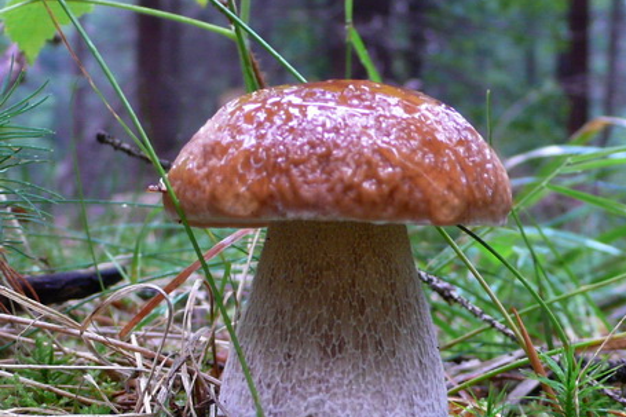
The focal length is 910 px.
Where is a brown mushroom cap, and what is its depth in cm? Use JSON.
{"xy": [340, 160], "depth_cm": 22.7}
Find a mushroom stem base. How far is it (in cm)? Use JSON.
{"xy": [344, 357], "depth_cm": 26.0}
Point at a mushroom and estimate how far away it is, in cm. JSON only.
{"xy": [341, 266], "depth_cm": 26.5}
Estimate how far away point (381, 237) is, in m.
0.269
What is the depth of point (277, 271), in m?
0.269
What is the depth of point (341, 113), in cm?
23.5
